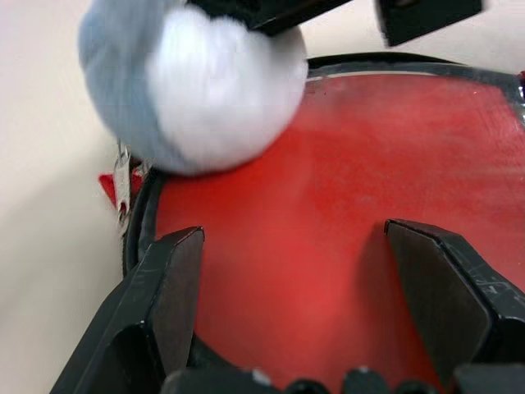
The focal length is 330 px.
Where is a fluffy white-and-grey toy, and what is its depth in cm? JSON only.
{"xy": [198, 90], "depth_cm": 10.4}
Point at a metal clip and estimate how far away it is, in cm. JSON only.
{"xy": [123, 170], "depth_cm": 14.2}
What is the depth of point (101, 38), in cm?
9.7
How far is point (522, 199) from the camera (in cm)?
11.2
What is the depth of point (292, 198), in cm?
12.2
